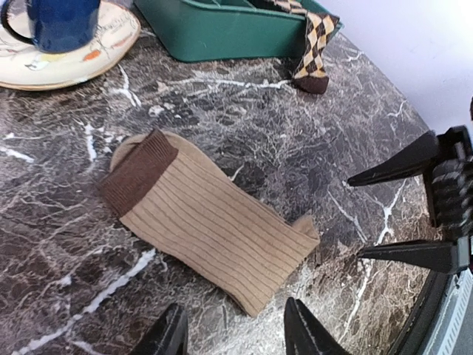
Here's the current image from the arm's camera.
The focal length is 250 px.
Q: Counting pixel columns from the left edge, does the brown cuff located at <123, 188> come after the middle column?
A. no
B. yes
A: A. no
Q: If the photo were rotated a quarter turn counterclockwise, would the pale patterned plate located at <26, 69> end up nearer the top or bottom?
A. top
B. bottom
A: B. bottom
